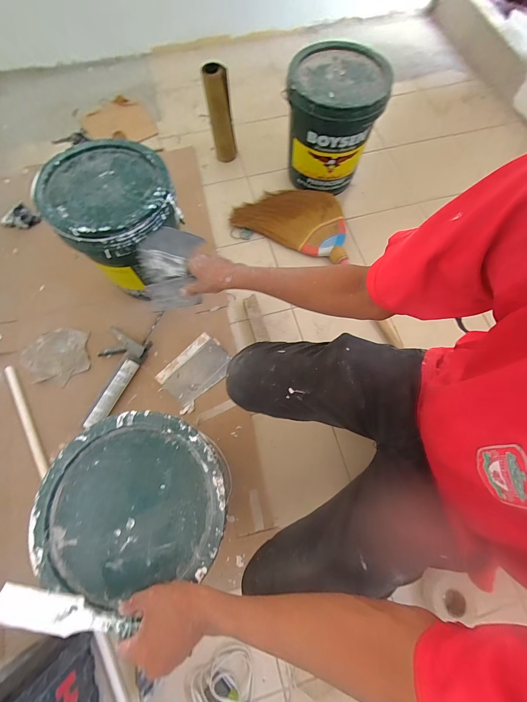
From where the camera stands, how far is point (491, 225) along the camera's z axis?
23.0cm

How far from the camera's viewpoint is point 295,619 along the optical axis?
0.34 meters

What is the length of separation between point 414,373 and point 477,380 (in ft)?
0.76

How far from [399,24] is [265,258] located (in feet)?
5.27

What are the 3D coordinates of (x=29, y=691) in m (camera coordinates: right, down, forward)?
(-0.404, 0.588, 0.494)

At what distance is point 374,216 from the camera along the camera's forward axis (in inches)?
43.64

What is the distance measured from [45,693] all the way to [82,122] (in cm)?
196.5

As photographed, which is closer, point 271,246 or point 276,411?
point 276,411

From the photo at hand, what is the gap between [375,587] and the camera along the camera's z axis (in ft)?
1.39

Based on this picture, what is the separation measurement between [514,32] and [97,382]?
220.4 centimetres

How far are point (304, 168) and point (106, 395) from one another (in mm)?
1013

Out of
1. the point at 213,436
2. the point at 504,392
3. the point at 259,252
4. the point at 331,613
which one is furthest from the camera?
the point at 259,252

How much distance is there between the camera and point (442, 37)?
1468 mm

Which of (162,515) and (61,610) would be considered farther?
(162,515)

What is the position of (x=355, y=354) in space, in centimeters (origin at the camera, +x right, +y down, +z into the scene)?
(16.8, 0.6, 52.3)

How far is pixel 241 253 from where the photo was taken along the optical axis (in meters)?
1.06

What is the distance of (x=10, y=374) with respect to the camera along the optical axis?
2.896ft

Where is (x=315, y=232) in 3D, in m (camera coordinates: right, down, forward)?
(0.185, -0.422, 1.015)

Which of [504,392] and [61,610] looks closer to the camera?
[504,392]

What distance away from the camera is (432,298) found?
1.076ft

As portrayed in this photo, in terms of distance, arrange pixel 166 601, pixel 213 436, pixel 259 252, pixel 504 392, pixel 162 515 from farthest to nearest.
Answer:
pixel 259 252, pixel 213 436, pixel 162 515, pixel 166 601, pixel 504 392

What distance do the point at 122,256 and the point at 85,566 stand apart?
633 mm

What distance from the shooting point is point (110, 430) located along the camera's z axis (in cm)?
50.1
